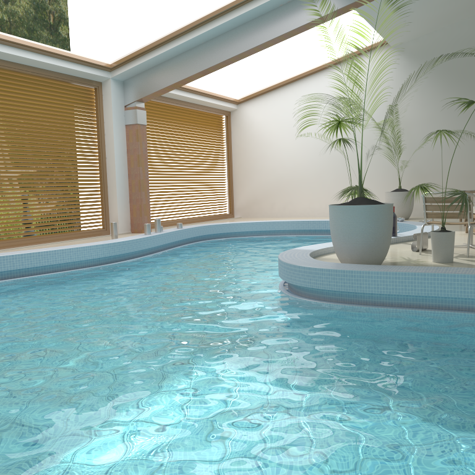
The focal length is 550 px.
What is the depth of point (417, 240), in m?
6.815
